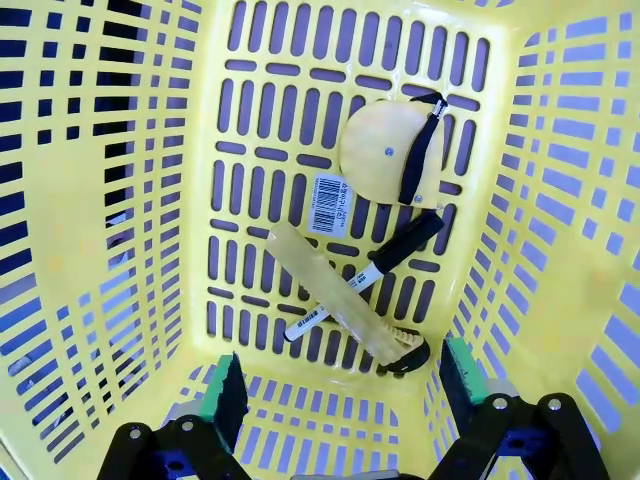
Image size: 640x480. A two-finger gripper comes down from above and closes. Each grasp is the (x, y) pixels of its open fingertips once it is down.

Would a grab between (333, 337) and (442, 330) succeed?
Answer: No

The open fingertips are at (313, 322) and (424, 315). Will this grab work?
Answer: Yes

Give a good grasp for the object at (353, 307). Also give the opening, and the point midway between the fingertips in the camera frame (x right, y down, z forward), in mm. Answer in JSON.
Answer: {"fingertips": [[288, 294], [401, 298]], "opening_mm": 77, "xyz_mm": [18, 36, 242]}

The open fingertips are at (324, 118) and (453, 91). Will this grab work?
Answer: Yes

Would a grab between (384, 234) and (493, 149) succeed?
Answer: No

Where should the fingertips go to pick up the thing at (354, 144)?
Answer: [[324, 142], [455, 151]]

